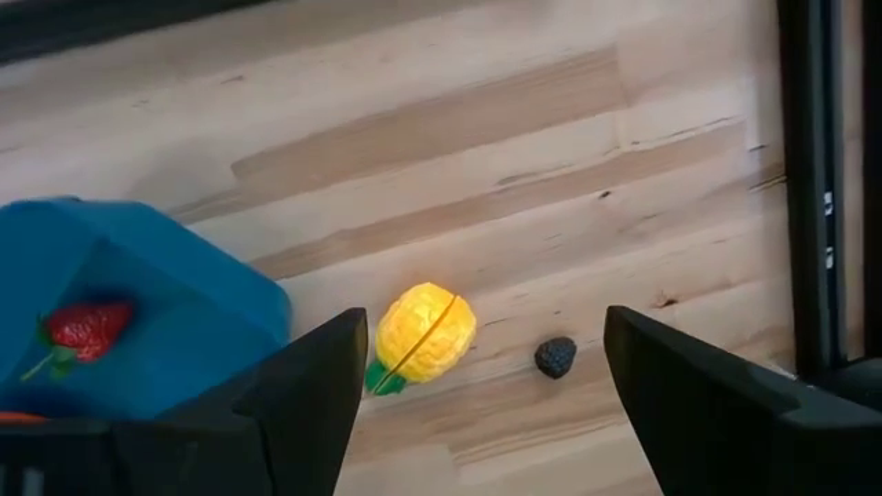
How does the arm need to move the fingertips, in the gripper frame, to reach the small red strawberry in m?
Left: 0.196 meters, down: 0.061 meters, forward: 0.099 meters
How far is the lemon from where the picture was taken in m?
0.232 meters
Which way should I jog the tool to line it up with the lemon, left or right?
Left
